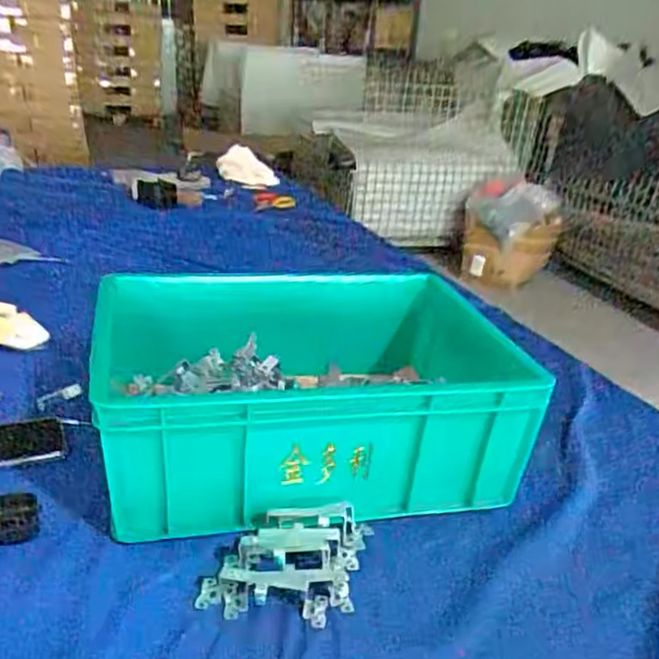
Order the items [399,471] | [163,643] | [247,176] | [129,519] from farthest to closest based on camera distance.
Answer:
[247,176] > [399,471] > [129,519] > [163,643]

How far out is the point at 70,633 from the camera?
461 mm

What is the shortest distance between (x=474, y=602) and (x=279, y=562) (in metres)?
0.177

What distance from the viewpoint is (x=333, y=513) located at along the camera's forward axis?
56.0 cm

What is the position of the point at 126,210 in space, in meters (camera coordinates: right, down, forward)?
(-0.483, -0.253, 1.584)

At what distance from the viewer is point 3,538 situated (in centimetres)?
52.3

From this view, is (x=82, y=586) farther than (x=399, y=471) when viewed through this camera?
No

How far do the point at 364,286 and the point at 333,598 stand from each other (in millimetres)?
407

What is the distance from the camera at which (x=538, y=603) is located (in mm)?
528

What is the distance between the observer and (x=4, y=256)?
3.779ft

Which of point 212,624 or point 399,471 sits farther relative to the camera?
point 399,471

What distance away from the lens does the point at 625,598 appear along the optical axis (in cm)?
54.5

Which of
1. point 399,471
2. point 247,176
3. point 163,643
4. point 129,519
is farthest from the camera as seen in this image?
point 247,176

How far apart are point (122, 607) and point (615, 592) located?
0.437m

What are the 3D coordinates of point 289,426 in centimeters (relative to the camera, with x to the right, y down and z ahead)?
(-3.5, 8.7, 52.9)

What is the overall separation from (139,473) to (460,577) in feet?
0.974

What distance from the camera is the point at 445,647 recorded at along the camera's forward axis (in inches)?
18.57

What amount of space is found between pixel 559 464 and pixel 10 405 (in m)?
0.633

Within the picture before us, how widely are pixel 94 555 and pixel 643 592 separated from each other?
49.5cm

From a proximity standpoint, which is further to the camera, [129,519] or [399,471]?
[399,471]

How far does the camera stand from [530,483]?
67.0 centimetres

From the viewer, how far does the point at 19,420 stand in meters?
0.703

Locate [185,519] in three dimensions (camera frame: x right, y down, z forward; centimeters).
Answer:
(-13.0, 17.4, 54.1)
